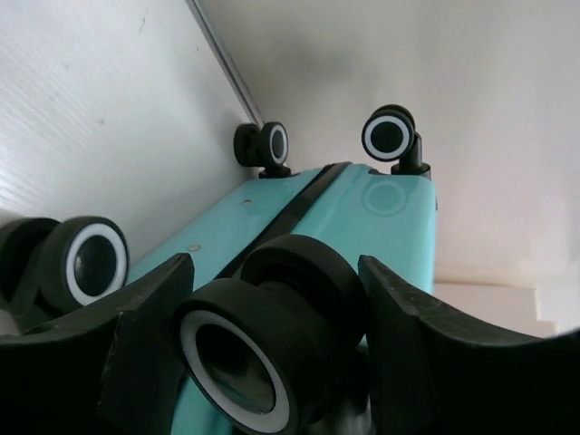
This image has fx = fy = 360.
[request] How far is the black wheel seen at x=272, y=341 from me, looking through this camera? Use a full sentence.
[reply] The camera is separated from the black wheel seen at x=272, y=341 by 95 millimeters.
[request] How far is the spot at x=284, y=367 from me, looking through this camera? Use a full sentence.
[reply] The camera is separated from the spot at x=284, y=367 by 93 millimeters.
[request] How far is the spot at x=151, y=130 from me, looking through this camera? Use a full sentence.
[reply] The camera is separated from the spot at x=151, y=130 by 287 millimeters.
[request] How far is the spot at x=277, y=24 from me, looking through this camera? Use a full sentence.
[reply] The camera is separated from the spot at x=277, y=24 by 374 millimeters.
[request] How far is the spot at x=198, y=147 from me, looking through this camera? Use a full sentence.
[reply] The camera is separated from the spot at x=198, y=147 by 348 millimeters.
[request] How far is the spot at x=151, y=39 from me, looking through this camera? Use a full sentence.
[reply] The camera is separated from the spot at x=151, y=39 by 282 millimeters.
